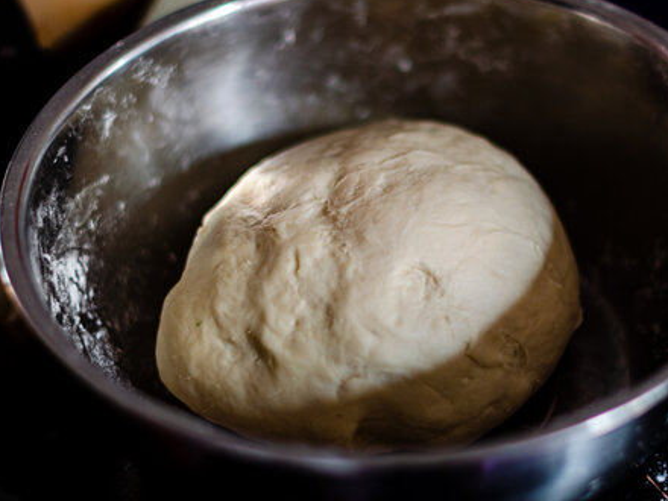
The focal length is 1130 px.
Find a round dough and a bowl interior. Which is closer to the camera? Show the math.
Round dough: at (372, 293), depth: about 35.0 cm
Bowl interior: at (401, 63), depth: about 44.2 cm
Compare the depths: 35.0 < 44.2
Closer: round dough
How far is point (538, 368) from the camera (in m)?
0.37
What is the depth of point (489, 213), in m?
0.37
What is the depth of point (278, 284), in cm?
35.7
